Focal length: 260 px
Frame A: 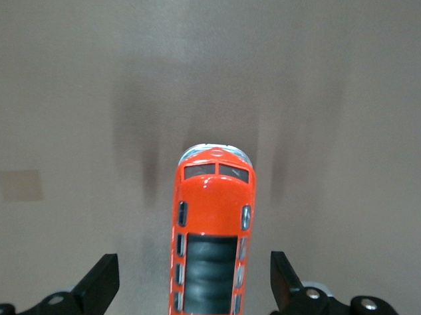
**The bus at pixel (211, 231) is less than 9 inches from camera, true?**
Yes.

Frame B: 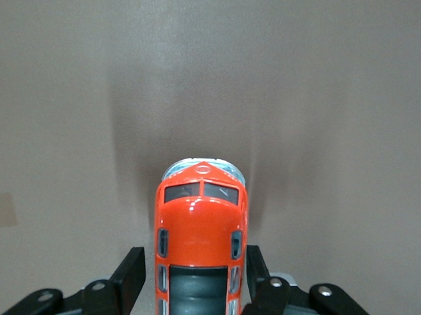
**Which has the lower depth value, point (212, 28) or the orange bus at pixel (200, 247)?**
orange bus at pixel (200, 247)

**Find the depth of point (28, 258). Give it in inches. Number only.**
6.9

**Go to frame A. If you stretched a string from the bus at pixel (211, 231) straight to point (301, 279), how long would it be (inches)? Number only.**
4.5

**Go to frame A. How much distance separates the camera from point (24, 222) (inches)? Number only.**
7.5

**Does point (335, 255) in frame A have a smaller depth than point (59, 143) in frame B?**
No.

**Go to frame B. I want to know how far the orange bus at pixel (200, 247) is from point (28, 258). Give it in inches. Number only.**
5.5

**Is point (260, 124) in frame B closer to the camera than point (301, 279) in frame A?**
Yes.

